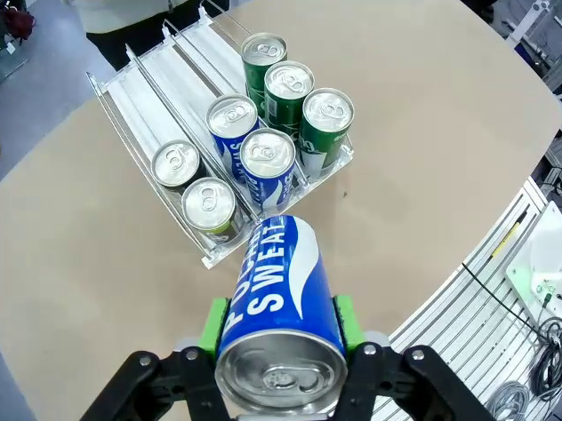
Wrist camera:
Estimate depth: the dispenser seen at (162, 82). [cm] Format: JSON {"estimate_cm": 47.2}
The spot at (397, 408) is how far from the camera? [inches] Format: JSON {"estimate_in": 18.7}
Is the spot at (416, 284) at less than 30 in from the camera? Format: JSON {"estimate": true}
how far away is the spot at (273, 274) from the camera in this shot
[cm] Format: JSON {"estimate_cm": 13.2}
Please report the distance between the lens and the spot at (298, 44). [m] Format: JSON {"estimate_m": 0.496}
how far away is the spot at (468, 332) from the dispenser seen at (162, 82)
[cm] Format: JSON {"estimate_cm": 71.4}
